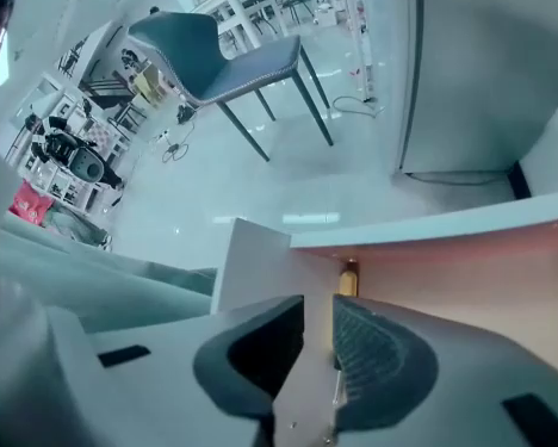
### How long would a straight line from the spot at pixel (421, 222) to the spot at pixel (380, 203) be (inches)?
23.5

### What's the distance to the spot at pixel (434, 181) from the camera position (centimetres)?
50.9

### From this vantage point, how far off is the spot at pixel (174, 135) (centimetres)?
168.2

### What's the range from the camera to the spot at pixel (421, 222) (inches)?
3.4

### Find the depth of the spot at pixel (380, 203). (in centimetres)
60.0

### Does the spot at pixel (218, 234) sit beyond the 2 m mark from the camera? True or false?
False.

